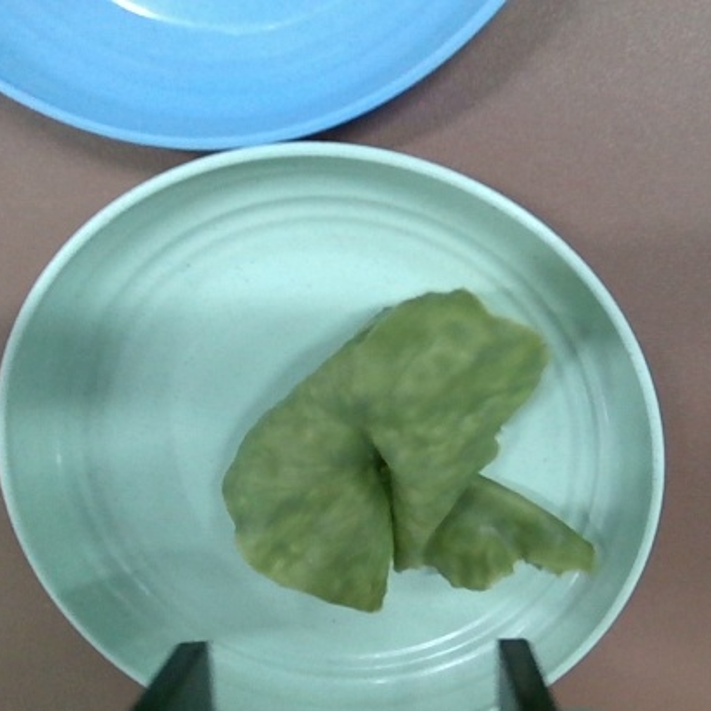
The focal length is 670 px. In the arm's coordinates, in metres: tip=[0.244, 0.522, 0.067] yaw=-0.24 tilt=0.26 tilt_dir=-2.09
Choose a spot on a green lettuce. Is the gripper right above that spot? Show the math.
Green lettuce: pixel (396, 451)
Spot straight below the gripper: (370, 573)
Offset right in the image ≈ 0.007 m
Offset up in the image ≈ 0.041 m
Image right, in the arm's axes = (cos(yaw), sin(yaw)) = (cos(-0.24), sin(-0.24)) = (0.971, -0.238)
Image up, in the arm's axes = (-sin(yaw), cos(yaw)) = (0.238, 0.971)
Move = offset right × image right + offset up × image up = 0.007 × (0.971, -0.238) + 0.041 × (0.238, 0.971) = (0.017, 0.038) m
Goal = tip + move = (0.244, 0.522) + (0.017, 0.038) = (0.261, 0.560) m
Distance to move = √(0.017² + 0.038²) = 0.042 m
Lined up (within 0.02 m)? 0.042 ≥ 0.02, so no
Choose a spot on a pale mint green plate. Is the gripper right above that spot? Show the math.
Pale mint green plate: pixel (101, 436)
Spot straight below the gripper: (370, 573)
Offset right in the image ≈ -0.090 m
Offset up in the image ≈ 0.032 m
Image right, in the arm's axes = (cos(yaw), sin(yaw)) = (cos(-0.24), sin(-0.24)) = (0.971, -0.238)
Image up, in the arm's axes = (-sin(yaw), cos(yaw)) = (0.238, 0.971)
Move = offset right × image right + offset up × image up = -0.090 × (0.971, -0.238) + 0.032 × (0.238, 0.971) = (-0.080, 0.052) m
Goal = tip + move = (0.244, 0.522) + (-0.080, 0.052) = (0.164, 0.574) m
Distance to move = √((-0.080)² + 0.052²) = 0.095 m
Lined up (within 0.02 m)? 0.095 ≥ 0.02, so no
